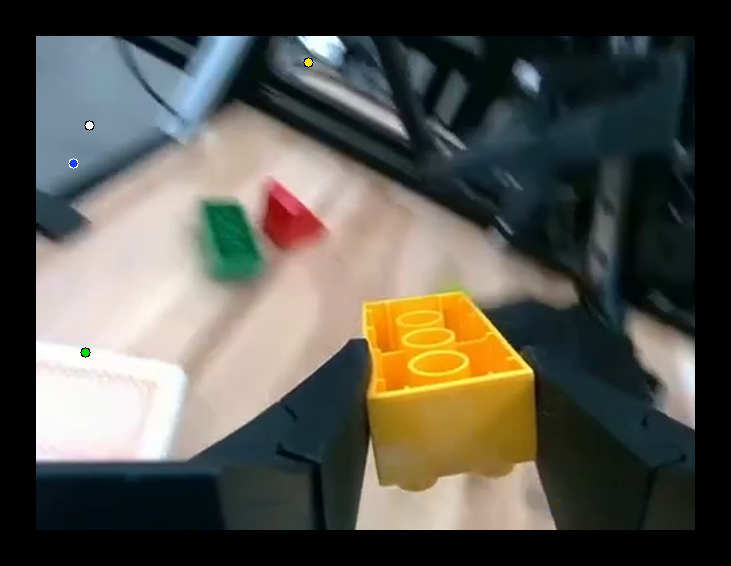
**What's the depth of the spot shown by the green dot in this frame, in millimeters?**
270 mm

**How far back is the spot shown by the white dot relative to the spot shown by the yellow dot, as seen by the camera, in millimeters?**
1102 mm

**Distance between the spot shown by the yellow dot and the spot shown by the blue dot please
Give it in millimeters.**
1263 mm

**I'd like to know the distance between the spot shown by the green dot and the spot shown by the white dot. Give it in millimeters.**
1740 mm

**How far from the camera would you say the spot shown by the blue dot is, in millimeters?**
1570 mm

